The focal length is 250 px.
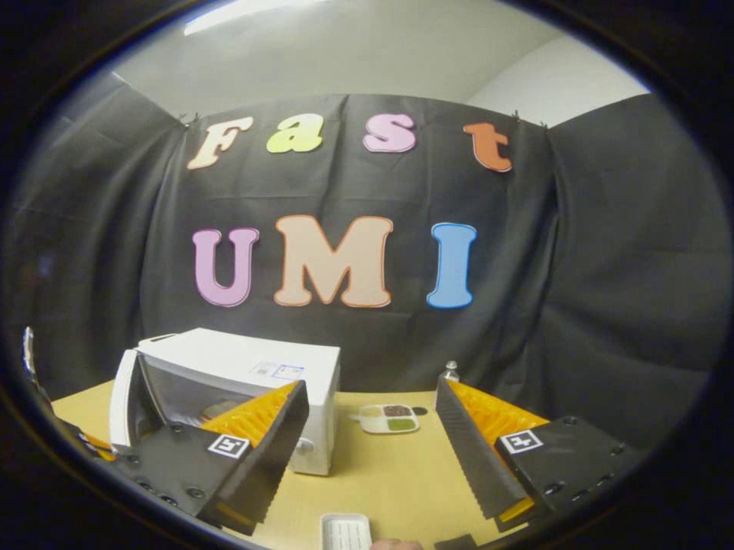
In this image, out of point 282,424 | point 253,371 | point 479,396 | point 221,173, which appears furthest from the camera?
point 221,173

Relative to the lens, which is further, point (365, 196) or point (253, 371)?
point (365, 196)

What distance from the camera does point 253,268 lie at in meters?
0.754

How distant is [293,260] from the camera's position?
29.73 inches

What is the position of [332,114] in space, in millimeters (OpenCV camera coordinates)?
(-143, -745, 795)

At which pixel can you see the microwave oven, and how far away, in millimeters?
[246, 389], 327 millimeters

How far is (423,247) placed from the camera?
2.563 feet

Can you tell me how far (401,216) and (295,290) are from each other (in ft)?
1.442

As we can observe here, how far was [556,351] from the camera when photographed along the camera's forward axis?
2.089ft

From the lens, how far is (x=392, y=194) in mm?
788

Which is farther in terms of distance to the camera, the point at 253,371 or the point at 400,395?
the point at 400,395

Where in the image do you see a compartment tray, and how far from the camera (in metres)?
(389, 419), 0.590 metres

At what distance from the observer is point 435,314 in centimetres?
77.9

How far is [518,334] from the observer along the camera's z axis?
76.6 cm

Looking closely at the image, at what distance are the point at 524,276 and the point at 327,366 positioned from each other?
74.7cm

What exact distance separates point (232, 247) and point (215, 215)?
170 mm

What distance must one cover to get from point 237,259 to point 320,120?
2.306 ft

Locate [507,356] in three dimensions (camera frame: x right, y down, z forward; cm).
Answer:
(53.0, 34.8, 77.2)

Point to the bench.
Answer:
[384,473]

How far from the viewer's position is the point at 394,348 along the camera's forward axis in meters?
0.773
